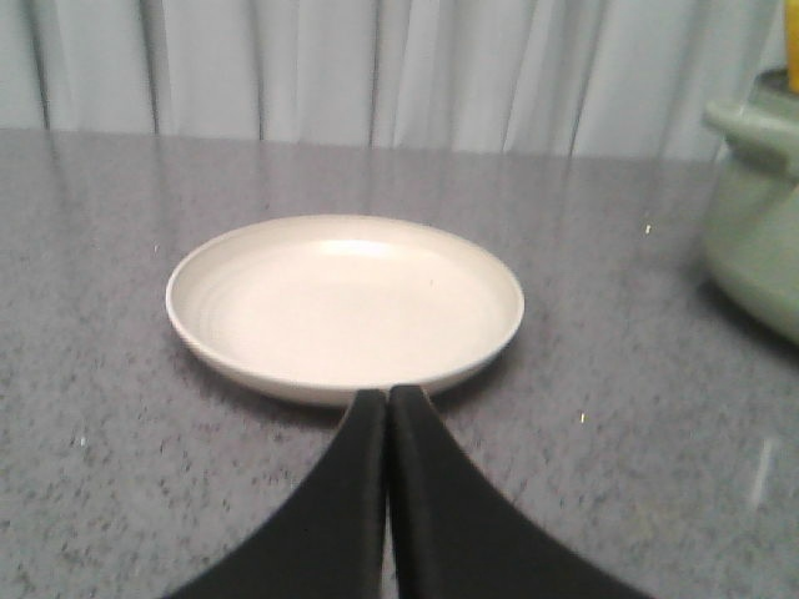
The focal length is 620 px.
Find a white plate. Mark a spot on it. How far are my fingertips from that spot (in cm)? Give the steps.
Where the fingertips would meet: at (384, 430), depth ≈ 12.0 cm
White plate: at (308, 308), depth ≈ 36.8 cm
Ahead = object depth − fingertip depth = 36.8 − 12.0 = 24.8 cm
Right of the fingertips ≈ -4.4 cm
Down from the fingertips ≈ -1.0 cm
Total distance = √(ahead² + right² + down²) = √(24.8² + (-4.4)² + (-1.0)²) = 25.2 cm
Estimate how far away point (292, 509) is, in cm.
7.8
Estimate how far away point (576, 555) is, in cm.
6.7
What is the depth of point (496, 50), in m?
0.707
